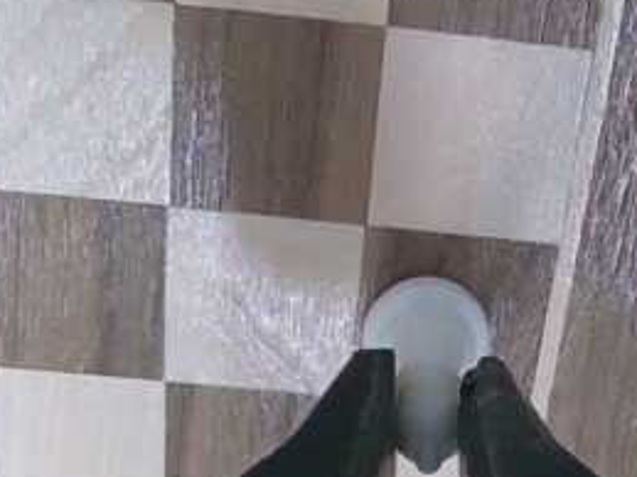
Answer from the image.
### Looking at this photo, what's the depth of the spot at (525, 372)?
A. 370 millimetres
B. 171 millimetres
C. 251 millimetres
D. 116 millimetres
B

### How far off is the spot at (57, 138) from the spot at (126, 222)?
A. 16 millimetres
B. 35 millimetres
A

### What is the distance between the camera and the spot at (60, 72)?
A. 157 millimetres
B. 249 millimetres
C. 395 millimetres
A

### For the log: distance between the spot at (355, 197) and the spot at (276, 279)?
18 millimetres

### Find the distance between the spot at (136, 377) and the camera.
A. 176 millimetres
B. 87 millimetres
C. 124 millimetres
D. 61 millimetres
A

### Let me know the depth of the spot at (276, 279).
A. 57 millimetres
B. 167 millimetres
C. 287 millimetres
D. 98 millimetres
B

